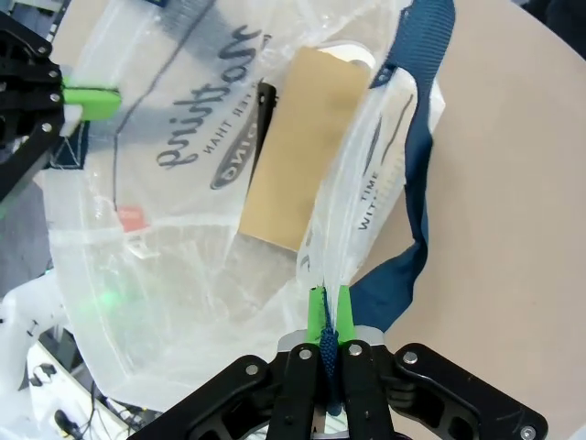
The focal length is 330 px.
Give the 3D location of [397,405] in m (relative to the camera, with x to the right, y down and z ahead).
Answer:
(0.035, 0.056, 0.093)

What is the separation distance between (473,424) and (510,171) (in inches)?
13.77

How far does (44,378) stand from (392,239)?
1.039 m

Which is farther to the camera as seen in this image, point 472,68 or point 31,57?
point 472,68

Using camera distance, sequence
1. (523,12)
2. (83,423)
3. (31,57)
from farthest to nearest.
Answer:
(83,423) → (523,12) → (31,57)

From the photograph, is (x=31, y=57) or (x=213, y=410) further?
(x=31, y=57)

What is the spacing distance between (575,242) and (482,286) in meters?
0.141

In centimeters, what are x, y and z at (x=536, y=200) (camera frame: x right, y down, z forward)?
(29.1, -3.5, 31.6)

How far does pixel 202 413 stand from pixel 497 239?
375 millimetres

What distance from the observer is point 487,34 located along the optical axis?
0.978 ft

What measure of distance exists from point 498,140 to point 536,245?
0.435 ft

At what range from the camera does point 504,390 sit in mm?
356

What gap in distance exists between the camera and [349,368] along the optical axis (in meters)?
0.093

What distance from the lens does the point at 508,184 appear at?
0.324 m

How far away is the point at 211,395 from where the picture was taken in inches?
3.30

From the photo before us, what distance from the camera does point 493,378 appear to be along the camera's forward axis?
0.359m

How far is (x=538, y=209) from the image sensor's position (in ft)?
1.037

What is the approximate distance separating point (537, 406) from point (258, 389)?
19.62 inches

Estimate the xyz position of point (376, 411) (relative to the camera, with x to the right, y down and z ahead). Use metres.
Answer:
(0.022, 0.044, 0.072)

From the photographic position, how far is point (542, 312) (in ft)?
1.079

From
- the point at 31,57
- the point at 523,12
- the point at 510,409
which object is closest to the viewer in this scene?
the point at 510,409

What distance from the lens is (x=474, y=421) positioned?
0.065 meters

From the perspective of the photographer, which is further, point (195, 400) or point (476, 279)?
point (476, 279)
